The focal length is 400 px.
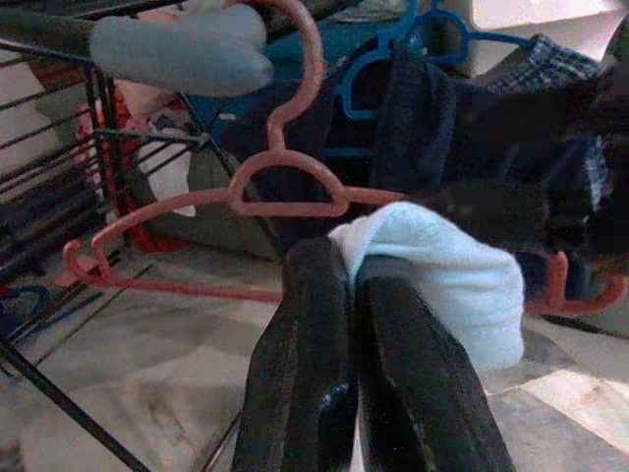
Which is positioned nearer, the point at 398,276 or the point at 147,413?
the point at 398,276

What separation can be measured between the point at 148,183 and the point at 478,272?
1.073 metres

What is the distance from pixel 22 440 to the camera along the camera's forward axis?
842 millimetres

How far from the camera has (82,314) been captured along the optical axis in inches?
44.61

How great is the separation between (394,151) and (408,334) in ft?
1.041

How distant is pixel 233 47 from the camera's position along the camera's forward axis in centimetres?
15.1

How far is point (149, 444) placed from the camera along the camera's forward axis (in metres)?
0.804

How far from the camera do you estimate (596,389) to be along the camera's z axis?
80.5 centimetres

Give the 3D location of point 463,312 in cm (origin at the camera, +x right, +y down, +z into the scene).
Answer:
(3.6, 2.0, 9.8)

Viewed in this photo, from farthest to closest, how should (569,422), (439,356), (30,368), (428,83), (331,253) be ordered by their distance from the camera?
(569,422) → (30,368) → (428,83) → (331,253) → (439,356)

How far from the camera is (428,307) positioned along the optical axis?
2.78 inches

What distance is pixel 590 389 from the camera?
80.7cm

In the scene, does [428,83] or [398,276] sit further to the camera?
[428,83]

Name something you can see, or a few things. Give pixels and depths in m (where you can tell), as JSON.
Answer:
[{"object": "white garment", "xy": [436, 269], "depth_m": 0.091}, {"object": "pink hanger", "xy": [286, 192]}]

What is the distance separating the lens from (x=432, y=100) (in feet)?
1.147

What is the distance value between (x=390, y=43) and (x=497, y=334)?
0.300 meters

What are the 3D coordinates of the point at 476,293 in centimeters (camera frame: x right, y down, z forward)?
(3.8, 1.4, 9.5)

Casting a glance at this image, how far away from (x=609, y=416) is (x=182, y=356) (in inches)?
36.59
